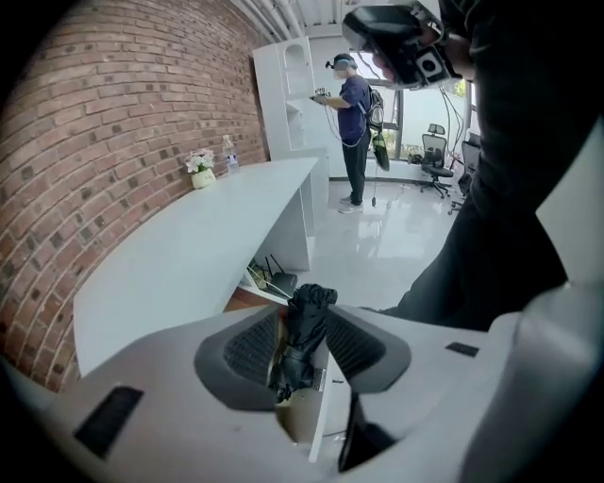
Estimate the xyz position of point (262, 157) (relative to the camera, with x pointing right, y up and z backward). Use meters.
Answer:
(-0.434, 0.874, -1.404)

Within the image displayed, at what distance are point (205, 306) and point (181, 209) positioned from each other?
455 mm

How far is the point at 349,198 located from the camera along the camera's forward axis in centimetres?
191.2

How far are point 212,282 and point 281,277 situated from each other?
84.3cm

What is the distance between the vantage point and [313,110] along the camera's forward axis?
1951 millimetres

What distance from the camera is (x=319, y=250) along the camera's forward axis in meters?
1.25

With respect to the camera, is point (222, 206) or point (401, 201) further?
point (401, 201)

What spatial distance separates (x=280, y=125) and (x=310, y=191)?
82.0cm

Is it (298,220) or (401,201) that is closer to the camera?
(298,220)

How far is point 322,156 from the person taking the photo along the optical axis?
1.34 m

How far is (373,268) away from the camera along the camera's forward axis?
1045 millimetres

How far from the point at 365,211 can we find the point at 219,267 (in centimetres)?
181.0

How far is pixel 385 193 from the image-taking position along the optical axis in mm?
2098

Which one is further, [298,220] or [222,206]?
[298,220]

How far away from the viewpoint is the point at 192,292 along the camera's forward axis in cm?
15.5

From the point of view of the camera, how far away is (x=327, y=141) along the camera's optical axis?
227.1 centimetres

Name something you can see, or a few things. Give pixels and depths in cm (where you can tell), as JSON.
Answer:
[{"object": "smooth white counter", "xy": [190, 250], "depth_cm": 22.8}, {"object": "crumpled black fabric umbrella", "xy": [300, 363]}]

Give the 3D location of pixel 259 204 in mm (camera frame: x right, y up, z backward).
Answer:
(-111, 84, -350)
